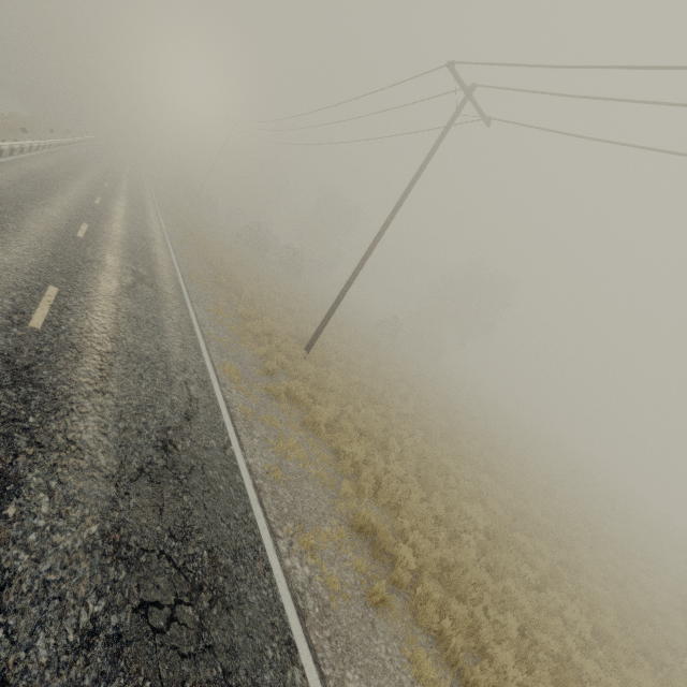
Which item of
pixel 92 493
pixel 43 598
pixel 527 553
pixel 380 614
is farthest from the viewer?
pixel 527 553

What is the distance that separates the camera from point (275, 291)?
23.5 metres

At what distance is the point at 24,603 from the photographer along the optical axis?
3.10 meters

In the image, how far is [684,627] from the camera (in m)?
11.5

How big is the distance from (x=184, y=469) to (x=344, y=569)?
10.5 ft

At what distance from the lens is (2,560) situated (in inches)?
129

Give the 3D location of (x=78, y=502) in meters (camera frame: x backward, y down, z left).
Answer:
(-4.14, 1.92, 3.19)

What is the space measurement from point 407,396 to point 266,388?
1028 cm

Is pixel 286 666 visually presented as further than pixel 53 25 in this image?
No

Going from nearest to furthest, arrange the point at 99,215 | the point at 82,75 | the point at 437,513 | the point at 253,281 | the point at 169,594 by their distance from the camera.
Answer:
the point at 169,594, the point at 437,513, the point at 99,215, the point at 253,281, the point at 82,75

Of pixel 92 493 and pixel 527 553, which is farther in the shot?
pixel 527 553

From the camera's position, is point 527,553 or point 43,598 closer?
point 43,598

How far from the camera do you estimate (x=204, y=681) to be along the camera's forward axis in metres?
3.37

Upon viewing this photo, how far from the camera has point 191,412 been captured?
275 inches

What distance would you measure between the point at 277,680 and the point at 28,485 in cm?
358

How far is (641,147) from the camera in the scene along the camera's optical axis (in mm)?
9375

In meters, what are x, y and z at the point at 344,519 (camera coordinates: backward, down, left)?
(-7.09, 3.62, -0.01)
